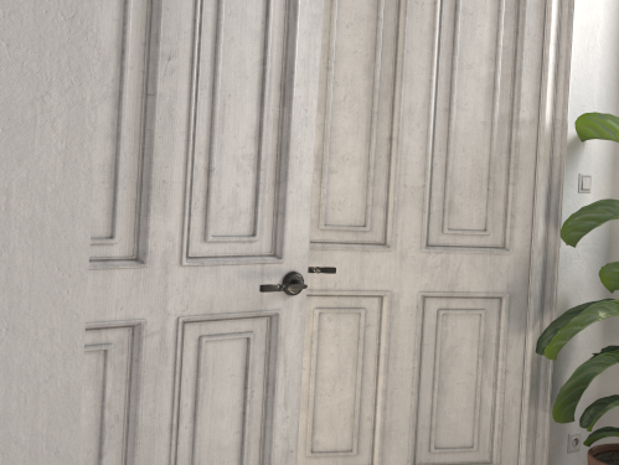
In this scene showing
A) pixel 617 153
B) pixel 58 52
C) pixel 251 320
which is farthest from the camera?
pixel 617 153

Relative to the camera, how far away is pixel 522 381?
436 cm

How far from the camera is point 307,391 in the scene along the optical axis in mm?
4188

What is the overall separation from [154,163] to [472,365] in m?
1.66

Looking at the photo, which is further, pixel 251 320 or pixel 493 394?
pixel 493 394

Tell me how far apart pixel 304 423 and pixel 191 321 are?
912 mm

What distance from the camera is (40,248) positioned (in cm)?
312

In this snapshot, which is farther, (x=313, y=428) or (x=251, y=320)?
(x=313, y=428)

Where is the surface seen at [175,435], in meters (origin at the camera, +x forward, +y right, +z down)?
(3.49, -0.41, 0.62)

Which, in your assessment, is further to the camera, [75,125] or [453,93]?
[453,93]

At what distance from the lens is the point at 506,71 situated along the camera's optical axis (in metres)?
4.24

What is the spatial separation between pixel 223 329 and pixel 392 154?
1.04 m

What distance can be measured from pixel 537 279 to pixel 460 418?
623 millimetres

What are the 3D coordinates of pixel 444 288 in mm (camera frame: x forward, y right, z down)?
(4251, 523, 216)

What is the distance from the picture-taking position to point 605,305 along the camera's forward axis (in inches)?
162

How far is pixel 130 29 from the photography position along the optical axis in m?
3.24

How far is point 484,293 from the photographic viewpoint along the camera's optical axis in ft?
14.1

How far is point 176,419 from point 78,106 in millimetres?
1020

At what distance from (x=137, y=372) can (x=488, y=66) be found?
1.82 metres

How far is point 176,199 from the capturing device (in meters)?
3.38

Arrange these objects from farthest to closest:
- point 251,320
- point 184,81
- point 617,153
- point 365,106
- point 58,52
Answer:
point 617,153 > point 365,106 > point 251,320 > point 184,81 > point 58,52

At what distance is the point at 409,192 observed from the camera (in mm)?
4183

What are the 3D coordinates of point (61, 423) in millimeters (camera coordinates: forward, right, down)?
(3222, -692, 533)
